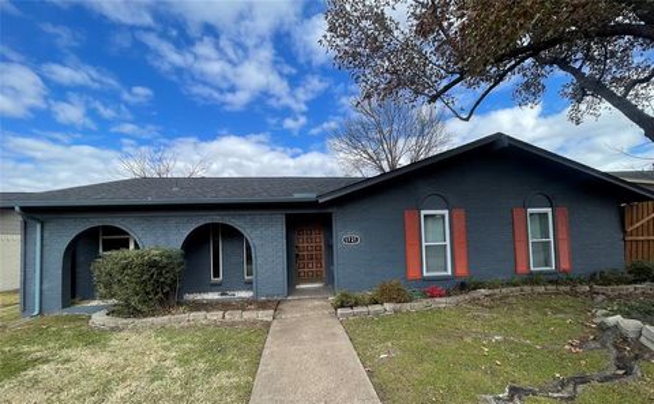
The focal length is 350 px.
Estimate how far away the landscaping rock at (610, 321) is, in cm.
592.6
